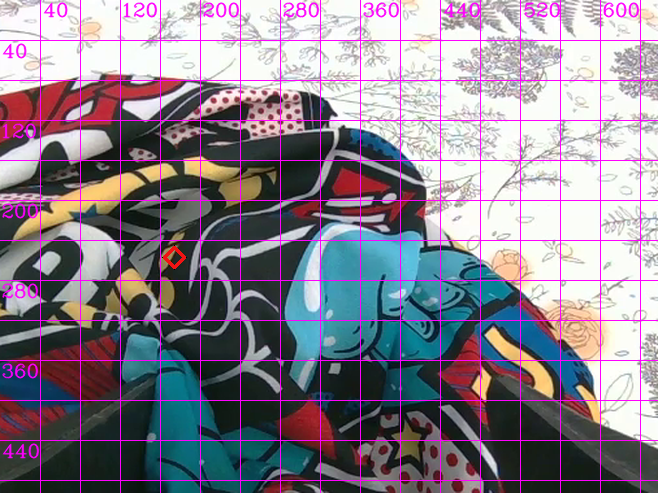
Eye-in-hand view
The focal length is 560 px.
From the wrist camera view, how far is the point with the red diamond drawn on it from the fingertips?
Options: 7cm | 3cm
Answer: 7cm
